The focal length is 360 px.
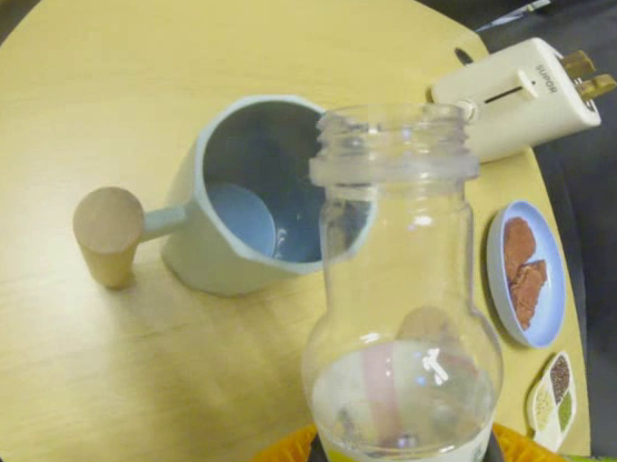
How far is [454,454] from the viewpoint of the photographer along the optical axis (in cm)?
7.8

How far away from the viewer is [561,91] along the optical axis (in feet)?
0.917

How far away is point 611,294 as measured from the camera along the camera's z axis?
560mm

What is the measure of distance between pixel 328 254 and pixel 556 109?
346mm

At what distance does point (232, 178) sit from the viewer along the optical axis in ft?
0.775

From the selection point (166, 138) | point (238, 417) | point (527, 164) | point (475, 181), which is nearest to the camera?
point (238, 417)

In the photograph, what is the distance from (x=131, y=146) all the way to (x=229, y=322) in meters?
0.161

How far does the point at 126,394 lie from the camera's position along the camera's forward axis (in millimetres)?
181

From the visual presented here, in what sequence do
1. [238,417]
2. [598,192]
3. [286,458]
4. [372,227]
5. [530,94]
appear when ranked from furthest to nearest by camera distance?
[598,192]
[530,94]
[238,417]
[286,458]
[372,227]

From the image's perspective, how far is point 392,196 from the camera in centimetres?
8.0

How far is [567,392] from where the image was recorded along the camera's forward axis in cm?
36.7

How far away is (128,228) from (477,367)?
0.115 metres

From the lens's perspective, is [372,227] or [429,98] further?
[429,98]

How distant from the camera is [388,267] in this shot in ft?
0.273

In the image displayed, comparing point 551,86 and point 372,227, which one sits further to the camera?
point 551,86

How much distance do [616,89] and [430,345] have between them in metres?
0.852

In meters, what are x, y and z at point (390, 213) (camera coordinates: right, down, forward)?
(0.018, -0.005, 0.080)

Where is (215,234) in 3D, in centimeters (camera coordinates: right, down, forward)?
(-3.5, 0.1, 13.4)

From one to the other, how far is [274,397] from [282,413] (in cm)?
1.5

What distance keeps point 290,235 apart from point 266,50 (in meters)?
0.235

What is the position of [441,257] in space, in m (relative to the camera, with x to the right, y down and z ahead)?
(0.031, 0.007, 0.082)

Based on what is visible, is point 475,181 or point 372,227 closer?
point 372,227

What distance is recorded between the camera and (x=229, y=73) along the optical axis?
0.976 ft
